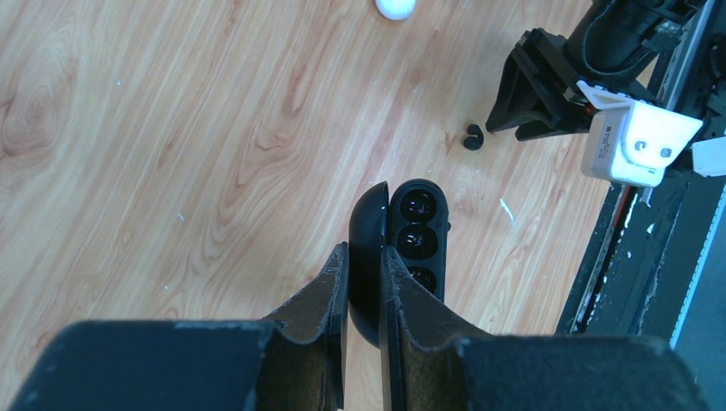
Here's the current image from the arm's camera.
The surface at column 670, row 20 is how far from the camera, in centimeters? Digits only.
22.7
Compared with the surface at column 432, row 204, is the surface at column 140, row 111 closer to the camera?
No.
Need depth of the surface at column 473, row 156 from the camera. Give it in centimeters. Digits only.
39.1
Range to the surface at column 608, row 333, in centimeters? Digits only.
44.2
